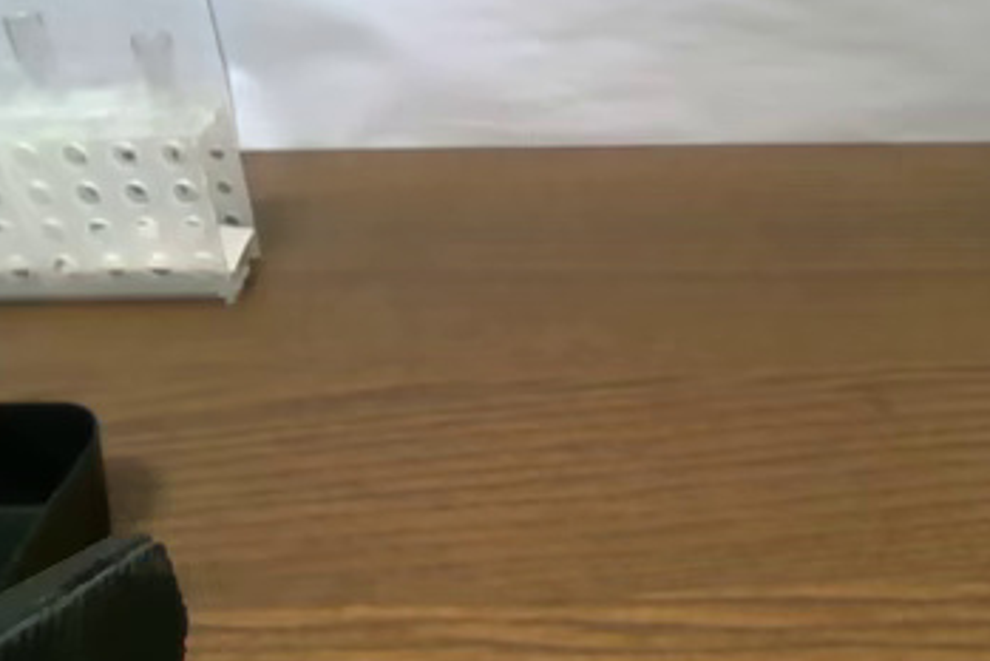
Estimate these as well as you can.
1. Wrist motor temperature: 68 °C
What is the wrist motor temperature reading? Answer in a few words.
68 °C
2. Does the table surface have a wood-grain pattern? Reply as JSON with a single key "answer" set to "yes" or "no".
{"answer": "yes"}
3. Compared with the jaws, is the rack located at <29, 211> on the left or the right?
left
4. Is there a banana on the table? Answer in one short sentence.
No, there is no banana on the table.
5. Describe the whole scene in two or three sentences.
A brown wood-grain surface fills most of the view, with a wrinkled white sheet behind it. At the upper left is a white holder with rows of round holes, and clear tube-like shapes show above it. A black open container is at the left edge, with a dark ridged gripper finger in the lower left corner.
